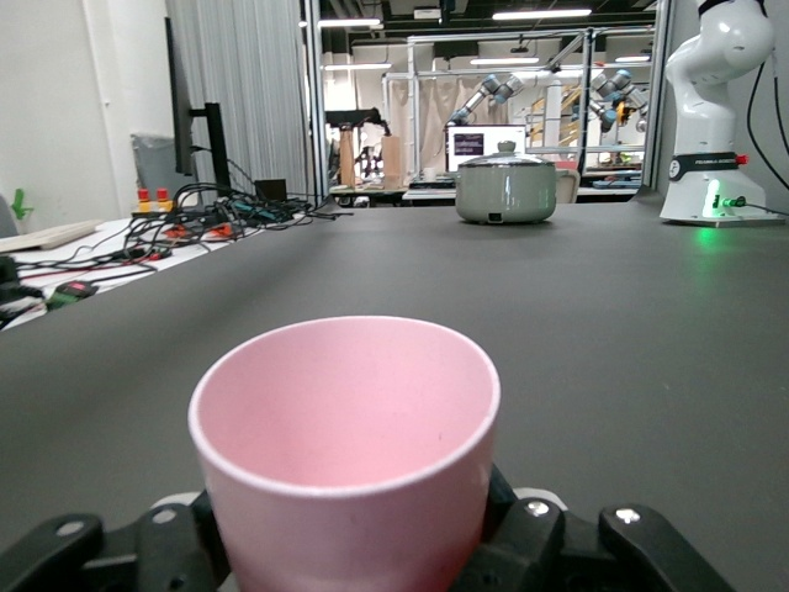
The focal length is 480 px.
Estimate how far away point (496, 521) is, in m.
0.114
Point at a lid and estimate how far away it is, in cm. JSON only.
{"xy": [506, 157], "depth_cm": 114.0}
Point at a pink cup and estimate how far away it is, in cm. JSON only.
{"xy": [340, 431], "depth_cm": 13.8}
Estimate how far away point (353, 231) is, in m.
1.102
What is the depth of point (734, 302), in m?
0.458
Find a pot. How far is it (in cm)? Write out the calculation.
Location: (506, 185)
Endpoints: (457, 182), (555, 182)
Span in the image = 555 - 457 = 98 px
Actual span ~ 22.9 cm
Depth = focal length * actual span / span in the image = 480 * 22.9 / 98 = 112.2 cm
